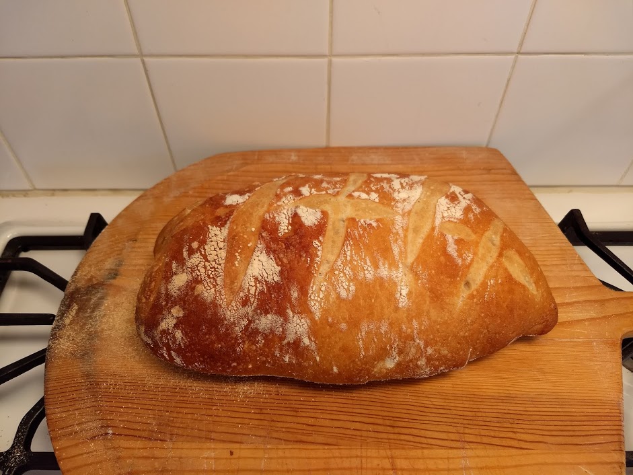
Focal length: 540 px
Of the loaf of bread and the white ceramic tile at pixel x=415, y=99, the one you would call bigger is the loaf of bread.
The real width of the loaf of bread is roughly 149 millimetres.
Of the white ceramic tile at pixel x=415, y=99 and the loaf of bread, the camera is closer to the loaf of bread.
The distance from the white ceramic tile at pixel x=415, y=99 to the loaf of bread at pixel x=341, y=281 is 191 millimetres.
